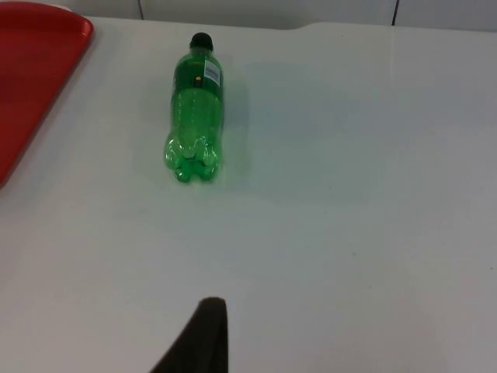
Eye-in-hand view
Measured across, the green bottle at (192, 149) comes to 5.9 centimeters.
